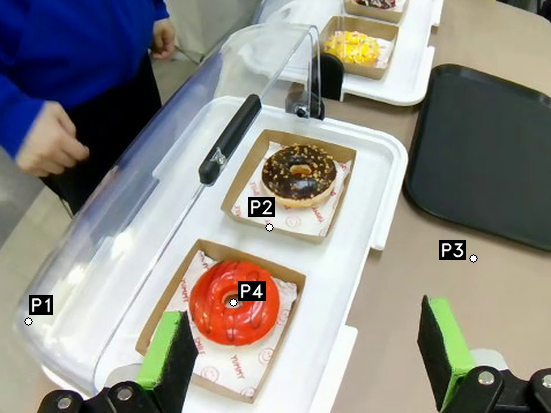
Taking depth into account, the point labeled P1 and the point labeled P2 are 11.2 inches apart.
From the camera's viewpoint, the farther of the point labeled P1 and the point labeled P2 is the point labeled P2.
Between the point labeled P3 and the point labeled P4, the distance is 11.3 inches.
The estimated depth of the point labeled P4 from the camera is 17.1 inches.
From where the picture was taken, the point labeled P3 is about 18.4 inches away.
